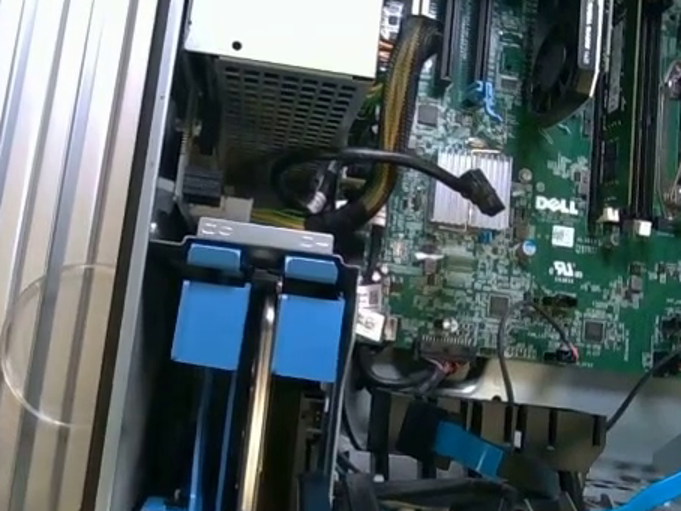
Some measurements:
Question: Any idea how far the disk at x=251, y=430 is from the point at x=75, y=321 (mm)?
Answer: 187 millimeters

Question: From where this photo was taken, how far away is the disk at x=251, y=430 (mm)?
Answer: 191 millimeters

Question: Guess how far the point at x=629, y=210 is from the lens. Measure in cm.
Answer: 34.9 centimeters

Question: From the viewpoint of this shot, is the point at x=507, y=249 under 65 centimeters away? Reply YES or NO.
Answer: YES

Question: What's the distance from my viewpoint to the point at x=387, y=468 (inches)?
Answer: 9.8 inches

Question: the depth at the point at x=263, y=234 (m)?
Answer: 0.191 meters

